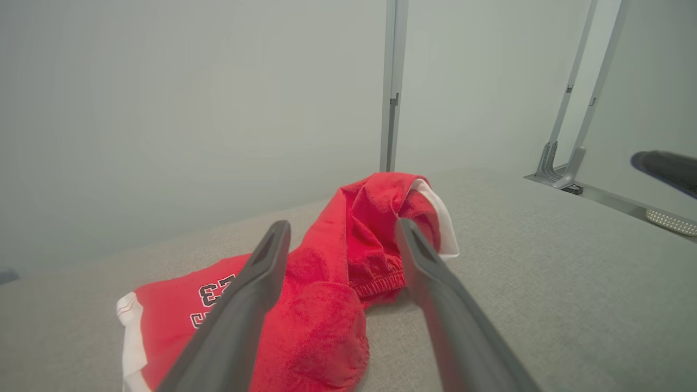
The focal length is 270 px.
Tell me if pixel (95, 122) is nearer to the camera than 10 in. no
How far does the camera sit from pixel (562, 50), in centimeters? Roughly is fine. Roughly 102 cm from the viewpoint.
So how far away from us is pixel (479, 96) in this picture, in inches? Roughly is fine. The camera is 36 in from pixel (479, 96).
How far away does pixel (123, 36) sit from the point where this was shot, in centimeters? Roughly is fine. 46 cm, roughly.
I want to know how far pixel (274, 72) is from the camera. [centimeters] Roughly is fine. I'd say 60 cm.
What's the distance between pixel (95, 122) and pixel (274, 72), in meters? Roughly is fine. Looks like 0.36 m.
